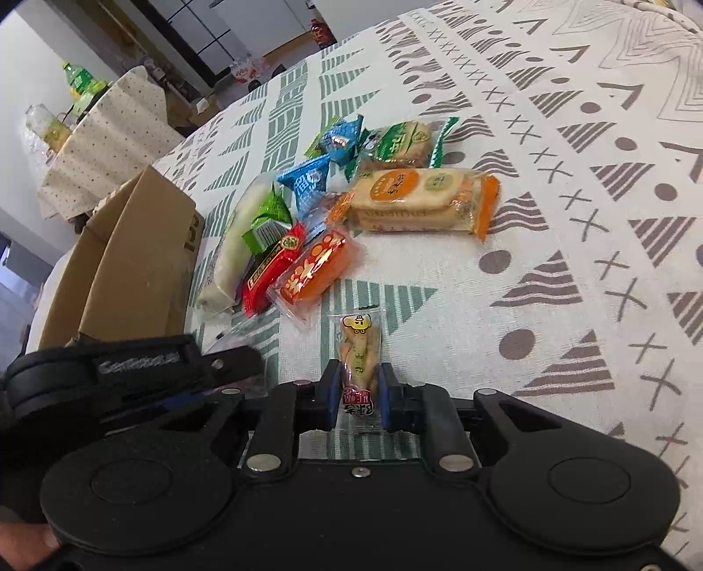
(1) Which is nearer to the camera, would you say: pixel (336, 302) or pixel (466, 321)? Return JSON.
Solution: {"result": "pixel (466, 321)"}
(2) When you look at this photo, can you tell me which of the two, pixel (335, 506) or pixel (605, 218), is positioned farther away from the camera that took it? Return JSON.
Solution: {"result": "pixel (605, 218)"}
(3) Calculate the distance from pixel (505, 36) to pixel (336, 302). [mm] Return JSON.
Solution: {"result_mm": 330}
(4) Say whether pixel (387, 290) is located less than 400 millimetres from the camera that shot this. Return JSON.
Solution: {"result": true}
